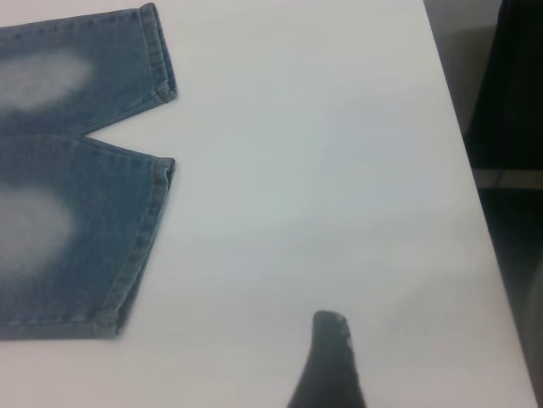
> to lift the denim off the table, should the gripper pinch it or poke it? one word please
pinch
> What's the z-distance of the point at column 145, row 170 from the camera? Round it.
53 centimetres
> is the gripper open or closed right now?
can't tell for sure, since only one dark fingertip shows at the bottom edge.
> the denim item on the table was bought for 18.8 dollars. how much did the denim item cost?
18.8 dollars
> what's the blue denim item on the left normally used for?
it's clothing that you wear on your legs.
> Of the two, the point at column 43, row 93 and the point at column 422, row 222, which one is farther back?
The point at column 43, row 93
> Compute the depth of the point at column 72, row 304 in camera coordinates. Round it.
45 centimetres
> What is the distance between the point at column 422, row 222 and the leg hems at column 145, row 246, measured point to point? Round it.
25 centimetres
